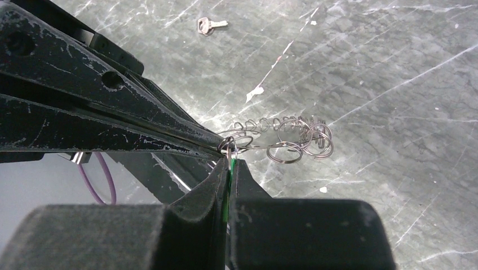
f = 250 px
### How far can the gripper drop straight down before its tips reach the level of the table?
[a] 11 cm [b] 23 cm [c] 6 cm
b

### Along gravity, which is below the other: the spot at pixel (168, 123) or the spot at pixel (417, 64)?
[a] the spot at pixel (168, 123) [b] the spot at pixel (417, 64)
b

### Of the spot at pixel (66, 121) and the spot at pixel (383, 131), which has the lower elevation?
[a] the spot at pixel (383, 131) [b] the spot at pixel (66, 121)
a

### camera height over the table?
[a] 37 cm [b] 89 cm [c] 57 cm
a

